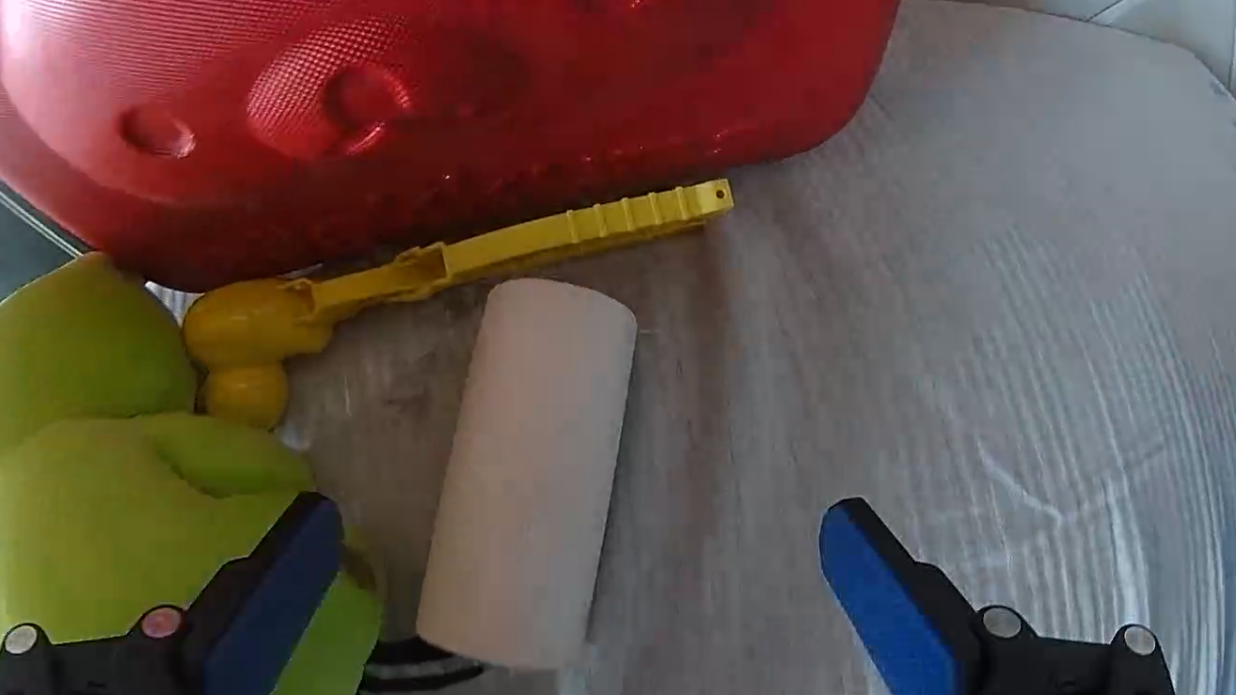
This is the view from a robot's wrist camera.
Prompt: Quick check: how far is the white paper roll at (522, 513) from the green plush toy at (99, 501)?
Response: 11.1cm

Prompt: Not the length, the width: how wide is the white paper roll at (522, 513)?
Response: 4.3cm

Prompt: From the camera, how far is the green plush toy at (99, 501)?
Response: 10.2cm

